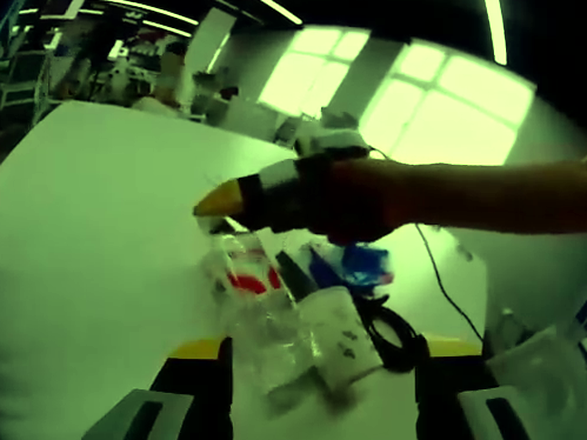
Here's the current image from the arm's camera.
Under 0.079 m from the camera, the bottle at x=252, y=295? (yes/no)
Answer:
No
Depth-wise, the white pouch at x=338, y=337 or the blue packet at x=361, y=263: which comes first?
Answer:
The white pouch
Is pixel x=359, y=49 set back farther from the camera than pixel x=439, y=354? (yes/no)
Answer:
Yes
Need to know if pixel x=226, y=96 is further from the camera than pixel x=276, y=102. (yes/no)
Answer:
No
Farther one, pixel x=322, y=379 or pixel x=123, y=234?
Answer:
Pixel x=123, y=234
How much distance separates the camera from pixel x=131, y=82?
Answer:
About 2.241 m
